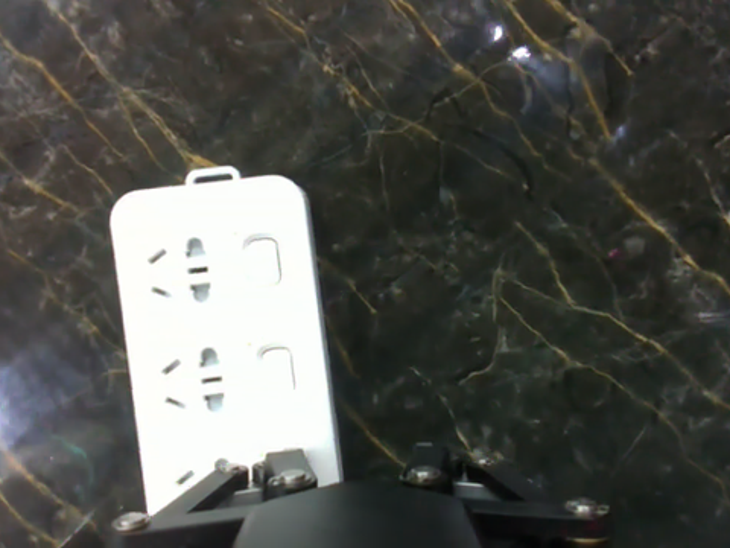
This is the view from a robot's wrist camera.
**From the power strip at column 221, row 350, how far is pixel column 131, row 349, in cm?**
I get 3.3 centimetres.

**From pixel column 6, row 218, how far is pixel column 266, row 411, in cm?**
I get 13.3 centimetres.

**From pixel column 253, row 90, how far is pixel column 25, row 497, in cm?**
I get 19.0 centimetres.

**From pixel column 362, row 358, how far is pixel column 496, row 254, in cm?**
I get 7.0 centimetres.

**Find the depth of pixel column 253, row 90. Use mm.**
It's about 281 millimetres away.

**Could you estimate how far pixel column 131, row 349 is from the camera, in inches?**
Approximately 10.1 inches.

